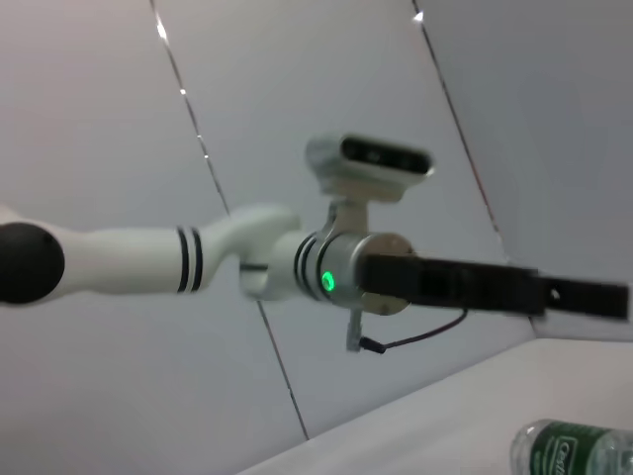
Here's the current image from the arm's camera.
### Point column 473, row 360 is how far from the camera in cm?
94.2

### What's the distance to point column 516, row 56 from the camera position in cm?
79.6

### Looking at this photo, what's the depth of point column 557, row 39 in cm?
72.1

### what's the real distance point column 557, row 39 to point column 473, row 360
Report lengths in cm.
48.5

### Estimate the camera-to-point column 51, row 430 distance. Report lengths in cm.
77.2

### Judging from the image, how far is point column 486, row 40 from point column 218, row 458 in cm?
68.7

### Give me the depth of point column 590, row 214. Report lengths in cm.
76.6

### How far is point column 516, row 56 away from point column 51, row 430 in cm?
77.3

